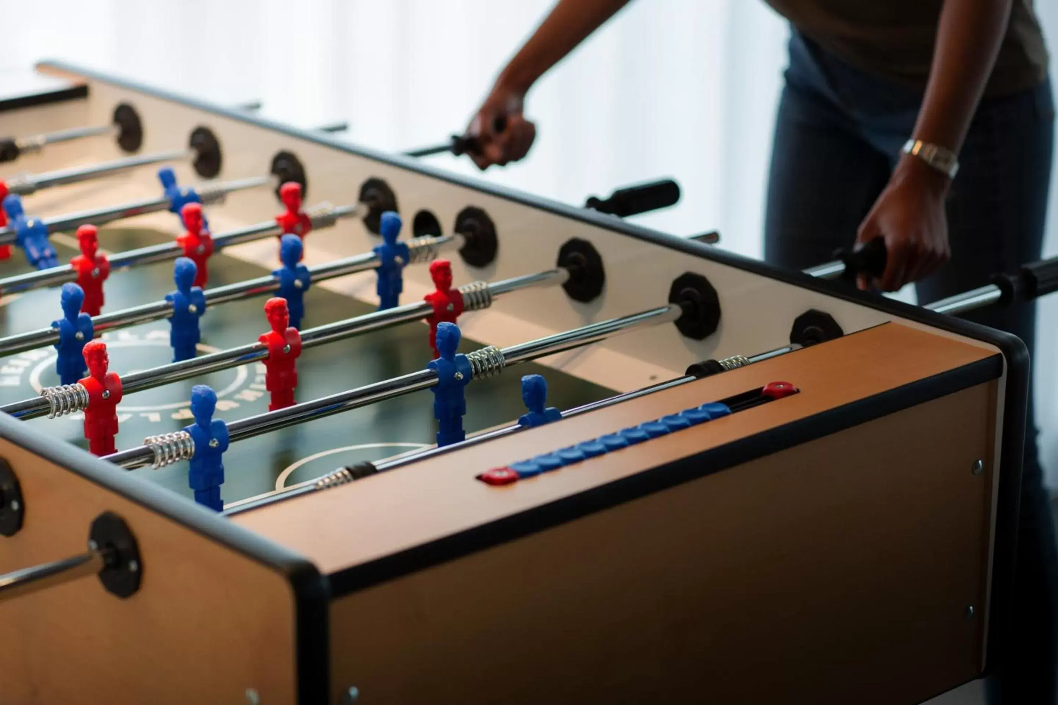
> What's the range from the camera to the blue player figure near x=207, y=448, in m? Answer in a sentence.
I'd estimate 2.14 metres.
> Which is further off, the black plastic end cap on rod near x=637, y=199 or the red player figure near x=101, y=400? Answer in a sentence.
The farther one is the black plastic end cap on rod.
> From end to end, how long is the blue player figure near x=207, y=448, in m? Tell me briefly.
Roughly 0.11 metres at its longest.
> What's the real length of the red player figure near x=101, y=400, longest dimension, in m? Tell me briefly.
Looks like 0.11 metres.
> The blue player figure near x=207, y=448 width, in m? Tell me briefly.
Maybe 0.03 metres.
> how long the black plastic end cap on rod near x=637, y=199 is, in m? Tell me briefly.
Somewhere around 0.11 metres.
> How much distance lies between the metal rod near x=413, y=384 and the chrome rod near x=474, y=438, point to point, in m? Answer in a sentence.
It's about 0.23 metres.
> Do you know how wide the red player figure near x=101, y=400 is, in m? Tell me briefly.
Approximately 0.03 metres.
